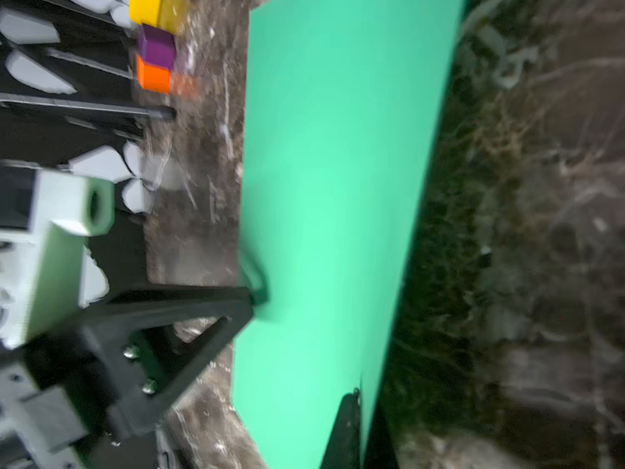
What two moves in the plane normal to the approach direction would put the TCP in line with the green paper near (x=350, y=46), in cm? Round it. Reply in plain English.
You'd go 0 cm left and 10 cm up.
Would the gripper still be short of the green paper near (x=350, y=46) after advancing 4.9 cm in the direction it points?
Yep
